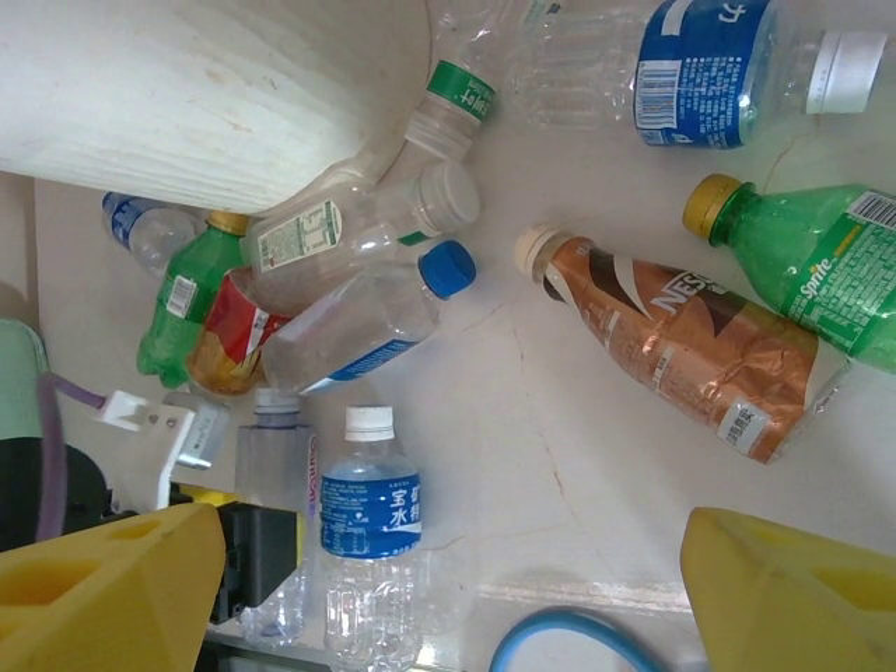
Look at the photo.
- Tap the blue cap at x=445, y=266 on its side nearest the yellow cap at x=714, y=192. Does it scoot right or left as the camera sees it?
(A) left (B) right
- A
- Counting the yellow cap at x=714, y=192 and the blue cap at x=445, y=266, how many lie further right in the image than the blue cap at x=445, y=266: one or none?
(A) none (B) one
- B
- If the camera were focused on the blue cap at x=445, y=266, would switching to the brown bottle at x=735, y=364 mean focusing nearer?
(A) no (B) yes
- B
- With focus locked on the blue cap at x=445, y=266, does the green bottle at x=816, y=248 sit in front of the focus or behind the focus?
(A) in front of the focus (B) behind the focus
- A
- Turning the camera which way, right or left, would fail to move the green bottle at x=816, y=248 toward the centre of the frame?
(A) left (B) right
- A
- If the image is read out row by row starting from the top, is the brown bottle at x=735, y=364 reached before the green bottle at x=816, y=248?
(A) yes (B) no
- B
